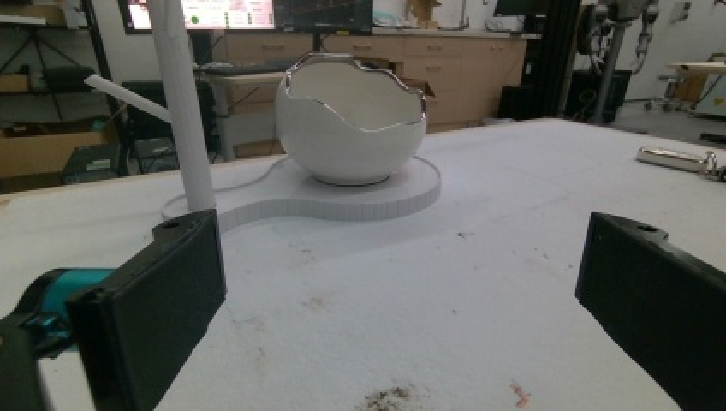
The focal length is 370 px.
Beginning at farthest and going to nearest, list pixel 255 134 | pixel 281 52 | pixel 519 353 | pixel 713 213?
1. pixel 281 52
2. pixel 255 134
3. pixel 713 213
4. pixel 519 353

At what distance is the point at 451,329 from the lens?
0.189m

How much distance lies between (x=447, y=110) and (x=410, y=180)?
3.025 meters

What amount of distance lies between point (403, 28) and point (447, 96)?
2.349ft

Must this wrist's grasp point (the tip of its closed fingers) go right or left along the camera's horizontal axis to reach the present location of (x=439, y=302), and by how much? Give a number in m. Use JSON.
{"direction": "right", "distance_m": 0.033}

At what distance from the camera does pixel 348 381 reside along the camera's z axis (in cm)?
15.9

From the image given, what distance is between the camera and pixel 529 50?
129.81 inches

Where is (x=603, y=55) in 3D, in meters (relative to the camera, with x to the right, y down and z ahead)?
(1.999, -1.248, 3.065)

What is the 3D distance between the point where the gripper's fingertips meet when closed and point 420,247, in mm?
154

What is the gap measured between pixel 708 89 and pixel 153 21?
489.5 centimetres

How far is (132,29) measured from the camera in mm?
1409

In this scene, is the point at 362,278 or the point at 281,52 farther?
the point at 281,52

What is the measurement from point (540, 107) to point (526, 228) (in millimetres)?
2559

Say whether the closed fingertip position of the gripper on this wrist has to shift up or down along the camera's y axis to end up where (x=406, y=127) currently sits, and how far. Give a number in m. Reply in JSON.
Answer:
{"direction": "up", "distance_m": 0.070}

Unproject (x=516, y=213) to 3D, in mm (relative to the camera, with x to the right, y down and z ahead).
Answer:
(131, 6, 319)

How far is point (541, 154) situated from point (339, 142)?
321 millimetres

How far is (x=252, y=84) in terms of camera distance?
136.3cm

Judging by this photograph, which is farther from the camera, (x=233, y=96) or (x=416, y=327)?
(x=233, y=96)

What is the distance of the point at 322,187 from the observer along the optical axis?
0.327m

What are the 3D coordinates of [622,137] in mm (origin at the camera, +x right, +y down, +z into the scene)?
(408, -107, 580)

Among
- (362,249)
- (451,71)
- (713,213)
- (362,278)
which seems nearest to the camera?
(362,278)

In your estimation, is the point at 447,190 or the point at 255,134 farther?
the point at 255,134

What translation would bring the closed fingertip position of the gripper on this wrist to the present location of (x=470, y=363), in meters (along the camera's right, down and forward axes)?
(0.039, 0.065, 0.056)

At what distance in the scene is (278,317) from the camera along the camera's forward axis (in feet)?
0.640

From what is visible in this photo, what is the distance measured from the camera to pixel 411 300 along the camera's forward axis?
8.27 inches

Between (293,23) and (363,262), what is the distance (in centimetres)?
170.6

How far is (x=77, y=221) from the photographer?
29.1 centimetres
